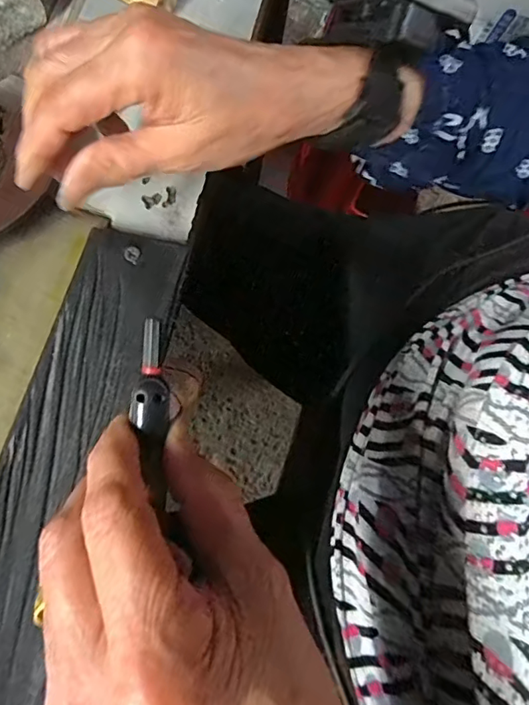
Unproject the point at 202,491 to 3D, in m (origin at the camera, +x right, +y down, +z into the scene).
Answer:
(-0.023, 0.041, 0.179)

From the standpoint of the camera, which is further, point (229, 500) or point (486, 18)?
point (486, 18)

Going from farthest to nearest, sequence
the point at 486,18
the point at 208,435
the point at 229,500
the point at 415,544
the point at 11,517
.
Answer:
the point at 208,435, the point at 486,18, the point at 415,544, the point at 11,517, the point at 229,500

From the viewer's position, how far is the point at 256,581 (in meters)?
0.17

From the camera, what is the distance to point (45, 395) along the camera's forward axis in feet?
0.72

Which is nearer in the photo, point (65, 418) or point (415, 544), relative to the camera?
point (65, 418)

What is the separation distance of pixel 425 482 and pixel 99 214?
21.4cm

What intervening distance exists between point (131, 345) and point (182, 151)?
0.291ft

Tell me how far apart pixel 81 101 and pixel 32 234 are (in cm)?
9.6

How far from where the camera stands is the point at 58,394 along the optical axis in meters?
0.22

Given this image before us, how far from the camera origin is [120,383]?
22.6 centimetres

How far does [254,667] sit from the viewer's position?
6.12 inches

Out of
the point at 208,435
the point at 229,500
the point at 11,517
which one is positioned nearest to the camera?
the point at 229,500

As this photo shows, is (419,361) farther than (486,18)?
No

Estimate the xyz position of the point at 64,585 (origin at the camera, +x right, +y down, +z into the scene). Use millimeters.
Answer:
(-58, 61, 155)

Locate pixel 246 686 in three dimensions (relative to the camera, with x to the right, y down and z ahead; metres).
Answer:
(-0.008, 0.078, 0.151)

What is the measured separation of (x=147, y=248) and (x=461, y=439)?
0.567 ft

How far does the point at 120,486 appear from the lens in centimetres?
15.6

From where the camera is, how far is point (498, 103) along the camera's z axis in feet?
0.84

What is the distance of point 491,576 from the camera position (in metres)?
0.25

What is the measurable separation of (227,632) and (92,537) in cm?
4.2

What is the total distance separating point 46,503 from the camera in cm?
21.1

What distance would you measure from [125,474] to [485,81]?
24.1 cm
